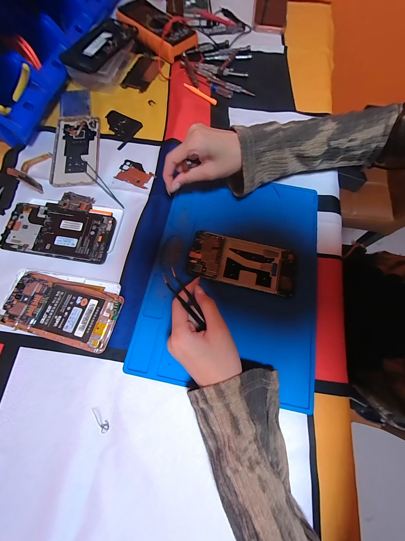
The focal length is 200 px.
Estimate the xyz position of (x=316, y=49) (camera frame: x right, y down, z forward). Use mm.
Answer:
(267, -515, 456)

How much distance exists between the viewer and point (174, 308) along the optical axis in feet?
0.686

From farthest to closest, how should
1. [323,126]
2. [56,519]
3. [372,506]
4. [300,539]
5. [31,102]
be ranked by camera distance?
[372,506] → [31,102] → [323,126] → [56,519] → [300,539]

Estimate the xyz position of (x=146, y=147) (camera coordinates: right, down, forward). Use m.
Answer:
(-0.101, -0.220, 0.352)

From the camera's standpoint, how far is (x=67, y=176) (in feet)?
1.062

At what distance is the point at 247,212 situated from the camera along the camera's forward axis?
0.315 m

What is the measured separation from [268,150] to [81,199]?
0.281 meters

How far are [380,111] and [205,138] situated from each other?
25.4cm

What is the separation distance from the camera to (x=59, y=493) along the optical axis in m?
0.202

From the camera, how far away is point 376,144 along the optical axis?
11.24 inches

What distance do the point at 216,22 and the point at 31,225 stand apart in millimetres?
611

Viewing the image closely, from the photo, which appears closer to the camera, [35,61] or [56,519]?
[56,519]

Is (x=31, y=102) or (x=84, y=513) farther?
(x=31, y=102)

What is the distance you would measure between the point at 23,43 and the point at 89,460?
2.054 ft

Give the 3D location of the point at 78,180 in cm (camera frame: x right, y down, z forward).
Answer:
(-20.3, -14.8, 32.2)

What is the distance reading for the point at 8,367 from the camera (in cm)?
23.8

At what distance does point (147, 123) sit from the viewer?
37.0cm

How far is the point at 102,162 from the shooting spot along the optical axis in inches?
13.11

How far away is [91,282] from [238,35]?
64.0 centimetres

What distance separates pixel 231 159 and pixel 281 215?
0.121 meters

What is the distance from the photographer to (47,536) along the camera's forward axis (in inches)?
7.54

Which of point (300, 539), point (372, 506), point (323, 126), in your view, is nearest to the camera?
point (300, 539)

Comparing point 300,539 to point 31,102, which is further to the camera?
point 31,102
